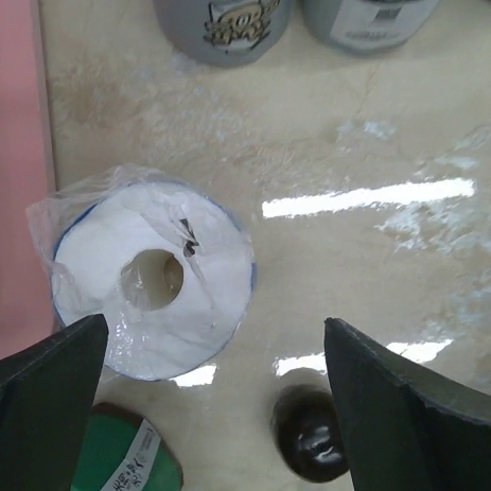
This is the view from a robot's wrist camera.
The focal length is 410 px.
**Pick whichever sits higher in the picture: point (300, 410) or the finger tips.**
the finger tips

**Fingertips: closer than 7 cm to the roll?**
no

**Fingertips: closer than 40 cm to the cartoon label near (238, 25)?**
yes

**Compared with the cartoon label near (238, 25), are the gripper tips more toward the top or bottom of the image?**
bottom

